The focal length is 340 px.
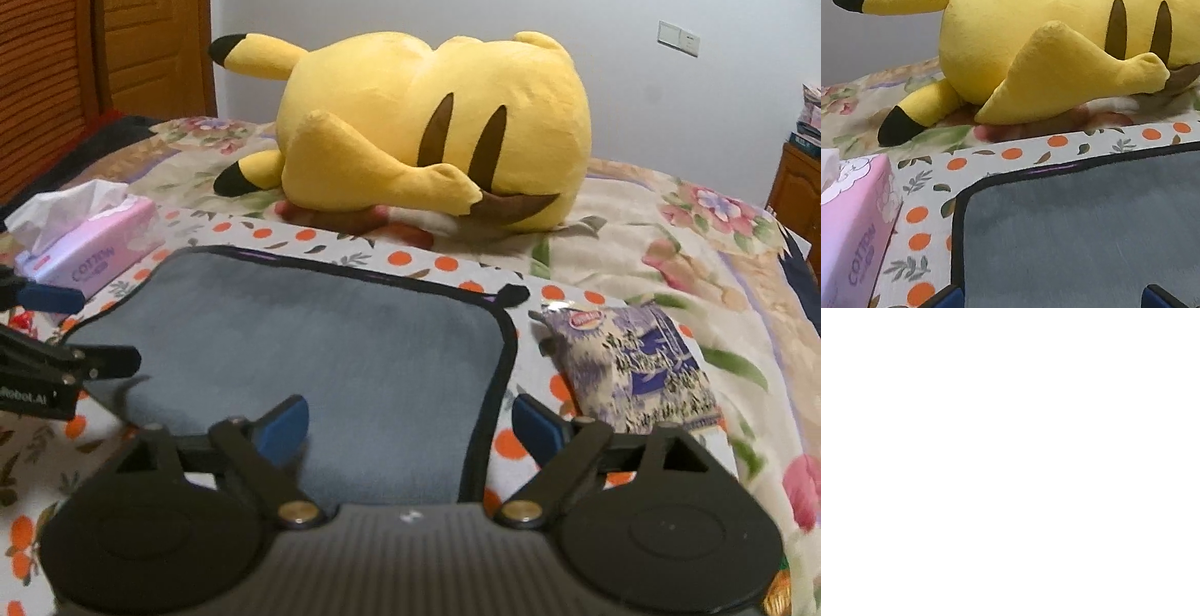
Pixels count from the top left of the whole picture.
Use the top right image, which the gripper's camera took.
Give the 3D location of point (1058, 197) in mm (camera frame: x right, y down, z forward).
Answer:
(38, 33, 260)

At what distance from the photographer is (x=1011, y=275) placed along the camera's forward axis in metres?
0.20

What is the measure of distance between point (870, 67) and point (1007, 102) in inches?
52.15

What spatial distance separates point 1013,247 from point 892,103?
18.03 inches

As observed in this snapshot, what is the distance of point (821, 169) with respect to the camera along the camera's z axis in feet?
0.76

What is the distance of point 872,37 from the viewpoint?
139.2cm

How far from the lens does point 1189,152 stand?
289 millimetres

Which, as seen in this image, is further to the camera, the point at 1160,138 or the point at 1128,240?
the point at 1160,138

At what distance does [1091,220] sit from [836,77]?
159.4 centimetres

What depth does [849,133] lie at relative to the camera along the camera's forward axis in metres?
0.52

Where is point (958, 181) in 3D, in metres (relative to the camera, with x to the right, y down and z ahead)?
(-0.050, 0.025, 0.319)

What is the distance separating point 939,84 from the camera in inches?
19.08

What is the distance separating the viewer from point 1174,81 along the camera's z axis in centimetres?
39.9

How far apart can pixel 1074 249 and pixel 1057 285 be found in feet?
0.11

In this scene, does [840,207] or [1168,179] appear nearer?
[840,207]

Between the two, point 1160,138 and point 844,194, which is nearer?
point 844,194

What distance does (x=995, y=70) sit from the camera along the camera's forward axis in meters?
0.39
